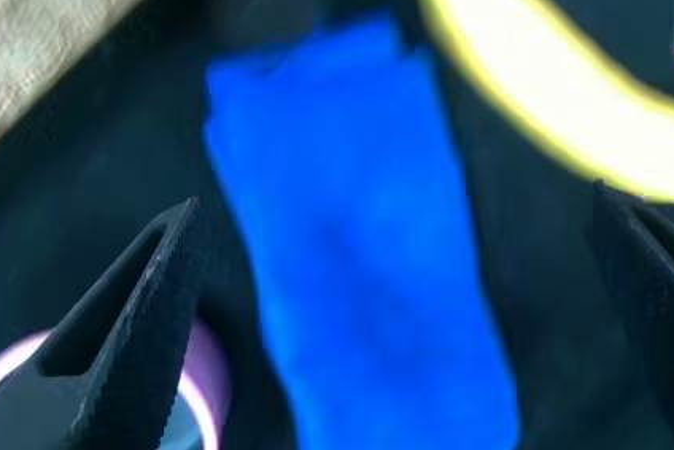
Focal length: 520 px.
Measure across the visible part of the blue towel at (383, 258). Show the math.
Physical size ≈ 9.0 cm
Opposite edges: (258, 294), (472, 234)
Size in the image = √((472 − 258)² + (294 − 234)²) = 222 px
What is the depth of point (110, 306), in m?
0.09
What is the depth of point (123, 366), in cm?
7.8
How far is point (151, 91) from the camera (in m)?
0.21
